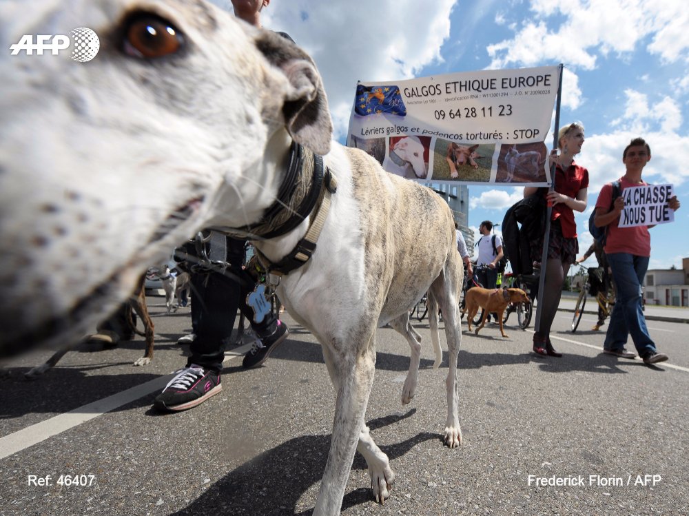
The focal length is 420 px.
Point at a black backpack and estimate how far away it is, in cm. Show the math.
Position in the image: (603, 229)
Edges: (594, 239), (617, 181)
Apparent size = √((617 − 594)² + (239 − 181)²) = 62 px
Real size ≈ 50.8 cm
Depth = focal length × real size / apparent size = 420 × 50.8 / 62 = 344.1 cm
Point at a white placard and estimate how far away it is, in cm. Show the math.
Position in the image: (459, 126)
Edges: (349, 126), (550, 124)
Apparent size = √((550 − 349)² + (126 − 124)²) = 201 px
Real size ≈ 175.1 cm
Depth = focal length × real size / apparent size = 420 × 175.1 / 201 = 365.9 cm
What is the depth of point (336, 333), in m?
1.293
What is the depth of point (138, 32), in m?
0.940
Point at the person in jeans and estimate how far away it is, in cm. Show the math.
Position in the image: (629, 260)
Edges: (627, 146), (629, 357)
Apparent size = √((629 − 627)² + (357 − 146)²) = 211 px
Real size ≈ 156.7 cm
Depth = focal length × real size / apparent size = 420 × 156.7 / 211 = 311.9 cm
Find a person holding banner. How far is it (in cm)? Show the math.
Position in the image: (561, 229)
Edges: (542, 353), (575, 122)
Apparent size = √((575 − 542)² + (353 − 122)²) = 233 px
Real size ≈ 179.1 cm
Depth = focal length × real size / apparent size = 420 × 179.1 / 233 = 322.8 cm
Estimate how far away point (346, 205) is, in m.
1.351
